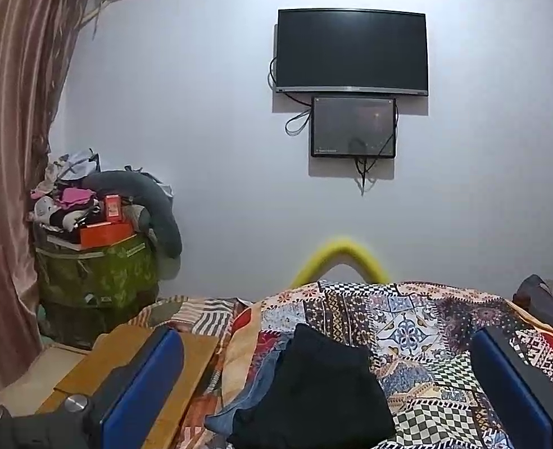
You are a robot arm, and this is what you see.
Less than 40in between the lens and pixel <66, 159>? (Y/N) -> N
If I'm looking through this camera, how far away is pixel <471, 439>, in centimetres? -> 39.9cm
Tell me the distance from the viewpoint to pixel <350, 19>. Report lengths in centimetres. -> 141.1cm
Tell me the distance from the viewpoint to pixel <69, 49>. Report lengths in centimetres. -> 159.8cm
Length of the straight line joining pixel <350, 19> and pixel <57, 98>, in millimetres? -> 1681mm
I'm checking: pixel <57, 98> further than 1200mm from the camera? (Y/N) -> Y
